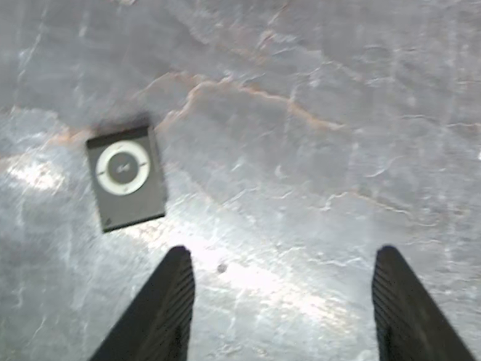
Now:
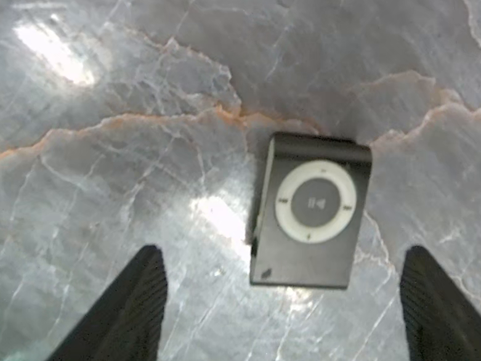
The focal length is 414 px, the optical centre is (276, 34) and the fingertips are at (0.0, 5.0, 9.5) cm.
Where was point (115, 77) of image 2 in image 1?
out of view
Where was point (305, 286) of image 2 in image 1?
[137, 222]
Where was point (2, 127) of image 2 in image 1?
out of view
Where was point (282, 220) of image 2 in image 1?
[104, 185]
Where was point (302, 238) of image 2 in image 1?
[121, 192]
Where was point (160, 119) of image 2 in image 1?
[21, 156]
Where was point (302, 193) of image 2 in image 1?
[111, 165]
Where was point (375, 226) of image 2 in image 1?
[185, 174]
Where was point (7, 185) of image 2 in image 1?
out of view
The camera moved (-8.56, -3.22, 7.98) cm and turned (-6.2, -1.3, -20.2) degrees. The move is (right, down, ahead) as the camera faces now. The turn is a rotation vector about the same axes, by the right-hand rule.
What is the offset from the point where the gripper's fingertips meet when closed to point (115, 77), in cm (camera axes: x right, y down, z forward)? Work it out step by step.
Match in image 1: out of view, so can't triangulate
Depth by eye: about 10.5 cm
Right of the camera = (x - centre x) * depth / focal length = (115 - 276) * 10.5 / 414 = -4.1 cm
Down from the camera = (y - centre y) * depth / focal length = (77 - 34) * 10.5 / 414 = 1.1 cm
From the fingertips = (right, down, depth) - fingertips = (-4.1, 1.1, 10.5) - (0.0, 5.0, 9.5) = (-4.1, -3.9, 1.0) cm
Would closing now pinch that exact spot? no
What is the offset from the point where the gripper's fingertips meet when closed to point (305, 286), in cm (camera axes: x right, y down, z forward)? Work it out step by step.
Match in image 1: (137, 222)
Lens distortion: small
Without the rotation = (137, 222) rotated by (6.2, 1.3, 20.2) degrees = (106, 115)
Disparity in x = 106 - 305 = -199 px
Pixels from centre = 106 - 276 = -170 px
Depth = (focal length * move right - pixels from centre * move ahead) / disparity = (414 * (-8.56) - (-170) * 7.98) / (-199) = (-3543.84 - (-1356.6)) / (-199) = -2187.24 / (-199) = 11.0 cm
Right of the camera: about 0.8 cm
Down from the camera: about 6.3 cm
From the fingertips = (right, down, depth) - fingertips = (0.8, 6.3, 11.0) - (0.0, 5.0, 9.5) = (0.8, 1.3, 1.5) cm
Would closing now pinch that exact spot? maybe
